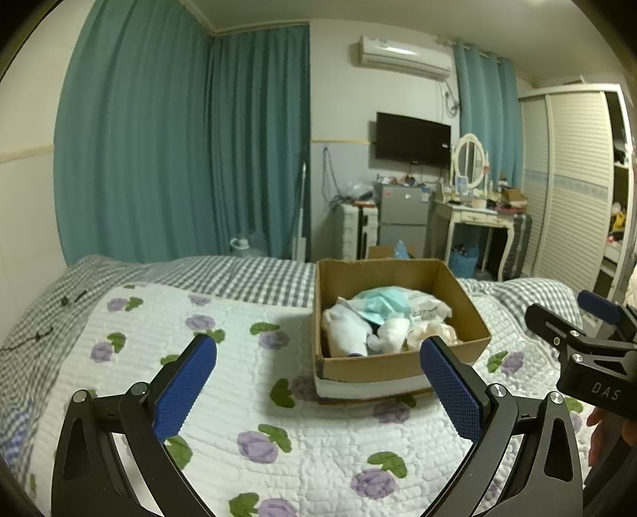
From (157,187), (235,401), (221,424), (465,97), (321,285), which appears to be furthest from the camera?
(465,97)

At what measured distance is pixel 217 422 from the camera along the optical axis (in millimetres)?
218

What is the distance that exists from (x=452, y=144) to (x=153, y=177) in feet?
7.945

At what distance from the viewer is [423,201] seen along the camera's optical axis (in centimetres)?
174.8

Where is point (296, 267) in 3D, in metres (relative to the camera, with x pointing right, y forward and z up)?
(-0.045, 0.580, 0.001)

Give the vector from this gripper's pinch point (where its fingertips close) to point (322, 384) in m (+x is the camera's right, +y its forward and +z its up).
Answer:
(0.008, 0.127, -0.099)

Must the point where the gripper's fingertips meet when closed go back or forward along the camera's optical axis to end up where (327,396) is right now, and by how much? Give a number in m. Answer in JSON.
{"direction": "forward", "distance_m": 0.142}

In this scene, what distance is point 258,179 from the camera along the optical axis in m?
2.077

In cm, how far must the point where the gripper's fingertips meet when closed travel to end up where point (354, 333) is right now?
16.4

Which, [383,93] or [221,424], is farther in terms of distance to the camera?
[383,93]

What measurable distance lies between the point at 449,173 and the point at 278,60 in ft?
6.265

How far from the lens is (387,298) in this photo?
339mm

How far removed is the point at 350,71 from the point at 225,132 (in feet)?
4.168

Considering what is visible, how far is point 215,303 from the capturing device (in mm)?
411

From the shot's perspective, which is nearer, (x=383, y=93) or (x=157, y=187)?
(x=157, y=187)

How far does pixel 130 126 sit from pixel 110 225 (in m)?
0.540

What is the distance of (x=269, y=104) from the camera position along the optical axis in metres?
1.796

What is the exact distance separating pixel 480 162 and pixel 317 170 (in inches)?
62.73

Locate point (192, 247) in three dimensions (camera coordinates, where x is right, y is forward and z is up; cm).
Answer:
(-97.0, 175.3, 15.9)

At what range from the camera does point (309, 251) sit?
2279 mm

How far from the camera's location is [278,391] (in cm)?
29.4

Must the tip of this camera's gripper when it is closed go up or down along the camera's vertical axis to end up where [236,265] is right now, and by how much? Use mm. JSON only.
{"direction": "up", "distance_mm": 39}

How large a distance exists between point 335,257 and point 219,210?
45.63 inches

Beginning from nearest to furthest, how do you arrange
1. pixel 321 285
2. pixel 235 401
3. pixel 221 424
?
pixel 221 424 < pixel 235 401 < pixel 321 285

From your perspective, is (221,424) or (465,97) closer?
(221,424)

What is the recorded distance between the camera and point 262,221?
223.1 centimetres

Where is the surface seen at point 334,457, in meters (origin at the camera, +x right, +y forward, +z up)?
(0.021, 0.217, -0.216)
